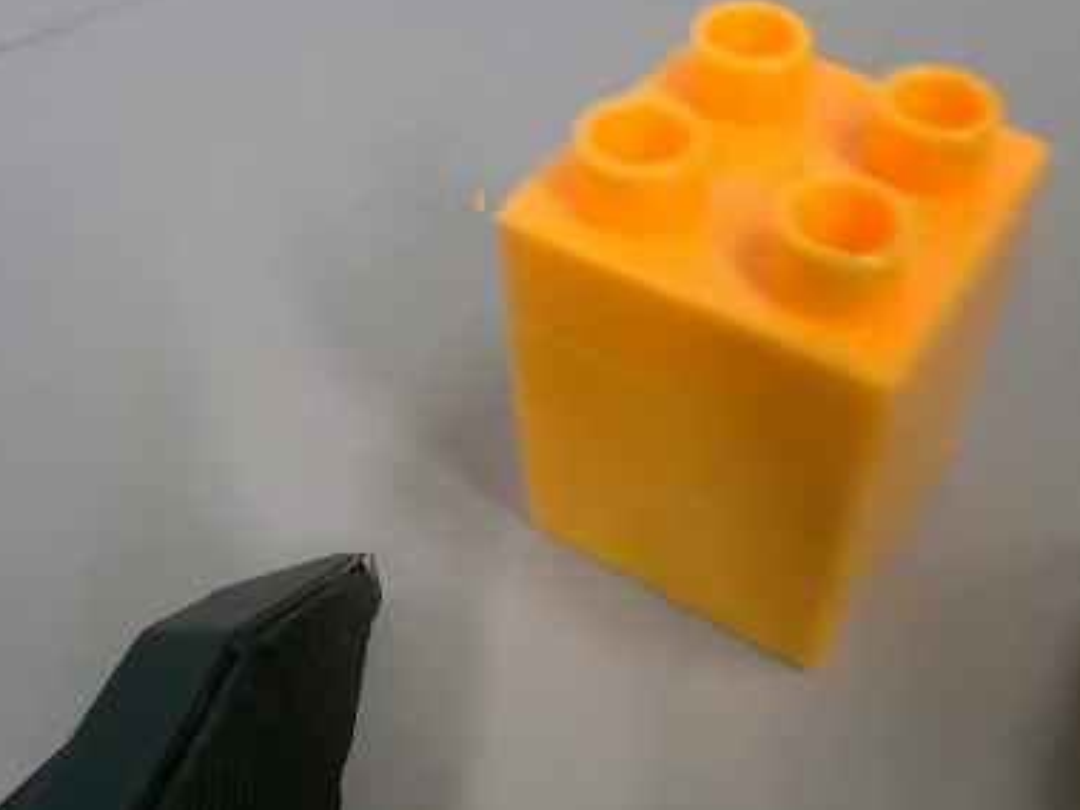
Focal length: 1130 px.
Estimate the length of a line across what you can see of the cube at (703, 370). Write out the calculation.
Physical size ≈ 4.6 cm
Edge pixels: (608, 562), (852, 72)
Apparent size = √((852 − 608)² + (562 − 72)²) = 547 px
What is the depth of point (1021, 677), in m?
0.099
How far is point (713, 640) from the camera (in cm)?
10.1
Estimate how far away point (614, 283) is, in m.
0.079
